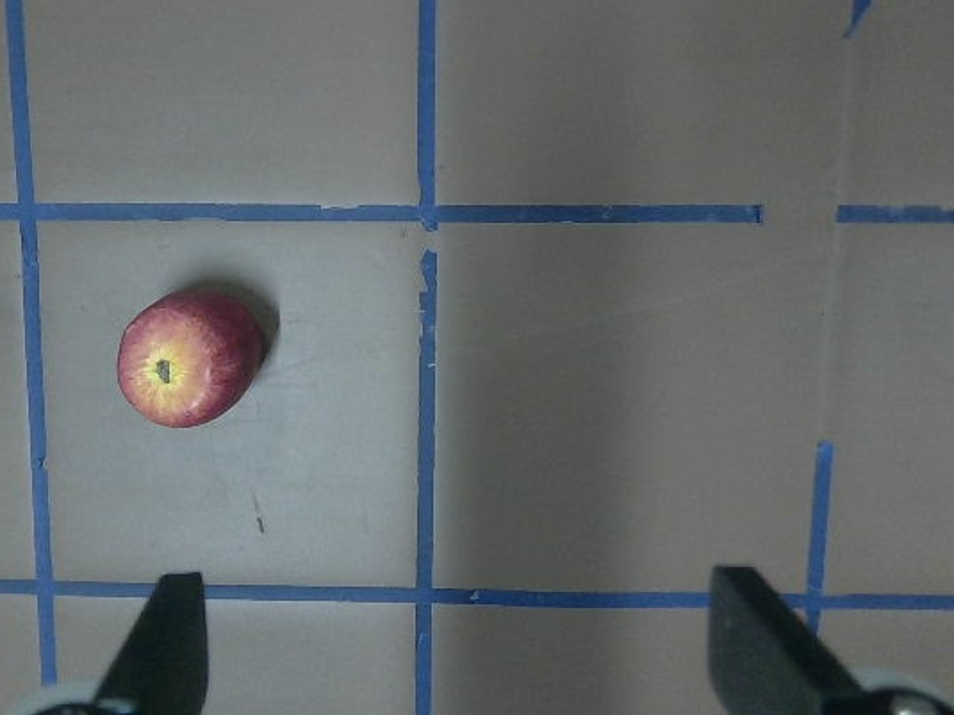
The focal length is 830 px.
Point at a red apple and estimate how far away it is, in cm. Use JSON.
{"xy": [188, 359], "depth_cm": 43.4}
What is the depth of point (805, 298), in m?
0.48
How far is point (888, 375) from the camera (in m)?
0.49
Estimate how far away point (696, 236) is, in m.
0.48
